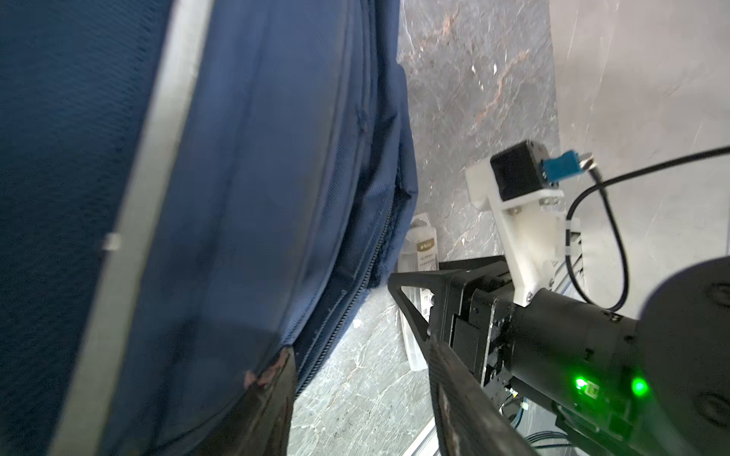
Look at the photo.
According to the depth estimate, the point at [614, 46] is 0.39 m from the camera.
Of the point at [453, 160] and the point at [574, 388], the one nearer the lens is the point at [574, 388].
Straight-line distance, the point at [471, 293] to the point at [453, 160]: 0.17 m.
